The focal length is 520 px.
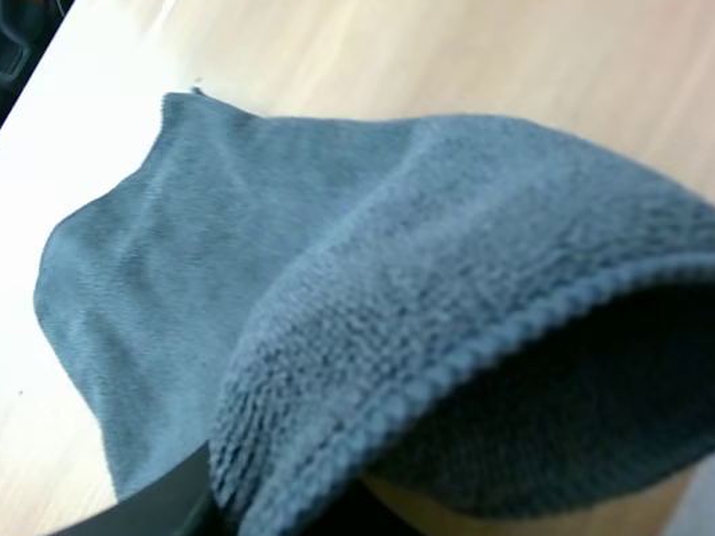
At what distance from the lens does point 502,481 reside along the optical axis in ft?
0.40

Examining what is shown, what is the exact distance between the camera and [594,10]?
19.0 cm

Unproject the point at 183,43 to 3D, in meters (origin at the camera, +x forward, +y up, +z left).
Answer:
(0.364, 0.156, 0.122)

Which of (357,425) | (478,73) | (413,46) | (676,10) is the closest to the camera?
(357,425)

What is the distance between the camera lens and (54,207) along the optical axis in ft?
1.30

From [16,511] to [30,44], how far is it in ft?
5.32

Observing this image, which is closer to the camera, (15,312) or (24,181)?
(15,312)

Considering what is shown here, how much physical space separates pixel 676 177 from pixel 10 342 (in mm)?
412

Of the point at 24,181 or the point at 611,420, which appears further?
the point at 24,181

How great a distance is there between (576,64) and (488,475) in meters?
0.14

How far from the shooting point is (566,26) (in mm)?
195

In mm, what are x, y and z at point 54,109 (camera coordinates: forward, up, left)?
(467, 144, 275)

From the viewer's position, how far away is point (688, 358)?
115 millimetres

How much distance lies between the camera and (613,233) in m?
0.07

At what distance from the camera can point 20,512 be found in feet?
0.94

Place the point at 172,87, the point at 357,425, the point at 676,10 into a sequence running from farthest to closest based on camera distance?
the point at 172,87 → the point at 676,10 → the point at 357,425

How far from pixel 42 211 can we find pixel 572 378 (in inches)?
16.69

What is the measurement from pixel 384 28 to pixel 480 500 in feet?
0.70

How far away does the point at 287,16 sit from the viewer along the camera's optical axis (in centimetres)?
30.1

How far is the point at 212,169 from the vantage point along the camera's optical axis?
23.8cm

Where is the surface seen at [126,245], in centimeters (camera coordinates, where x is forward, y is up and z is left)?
(25.0, 1.1, 11.3)
